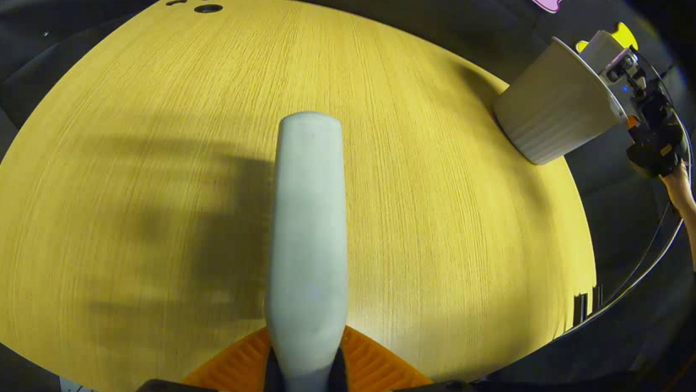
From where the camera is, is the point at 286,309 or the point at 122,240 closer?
the point at 286,309

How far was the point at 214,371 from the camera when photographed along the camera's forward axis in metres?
0.08

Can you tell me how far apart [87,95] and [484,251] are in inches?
22.35

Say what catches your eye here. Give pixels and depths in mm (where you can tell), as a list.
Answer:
- small broom (309, 233): 117 mm
- bin (551, 114)
- wooden desktop (141, 191): 191 mm

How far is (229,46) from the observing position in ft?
1.06

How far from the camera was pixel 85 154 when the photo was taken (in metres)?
0.17

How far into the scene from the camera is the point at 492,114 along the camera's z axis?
20.65 inches

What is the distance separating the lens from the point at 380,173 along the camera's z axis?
1.002 ft

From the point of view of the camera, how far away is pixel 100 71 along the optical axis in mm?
218

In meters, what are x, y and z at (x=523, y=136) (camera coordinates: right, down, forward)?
(0.372, -0.140, 0.465)

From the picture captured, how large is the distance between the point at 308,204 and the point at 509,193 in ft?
1.34

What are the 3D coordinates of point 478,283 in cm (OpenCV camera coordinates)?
(16.6, 11.8, 29.1)

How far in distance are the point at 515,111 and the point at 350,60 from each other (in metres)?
0.36

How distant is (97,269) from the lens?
5.62 inches

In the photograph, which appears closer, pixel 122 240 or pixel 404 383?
pixel 404 383

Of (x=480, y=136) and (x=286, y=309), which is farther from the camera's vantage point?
(x=480, y=136)

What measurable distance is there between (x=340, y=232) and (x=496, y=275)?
0.29m

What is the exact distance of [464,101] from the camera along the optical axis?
49.0 cm
